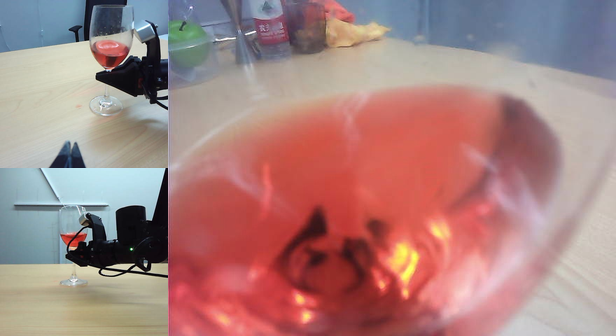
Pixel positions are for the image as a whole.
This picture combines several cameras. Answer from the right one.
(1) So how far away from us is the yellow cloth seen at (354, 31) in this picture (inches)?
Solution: 32.0
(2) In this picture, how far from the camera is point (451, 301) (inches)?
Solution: 6.7
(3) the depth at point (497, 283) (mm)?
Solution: 181
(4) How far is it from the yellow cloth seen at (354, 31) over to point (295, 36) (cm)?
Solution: 16.3
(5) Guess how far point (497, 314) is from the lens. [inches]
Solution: 6.5
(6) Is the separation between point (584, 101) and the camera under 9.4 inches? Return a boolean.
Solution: False
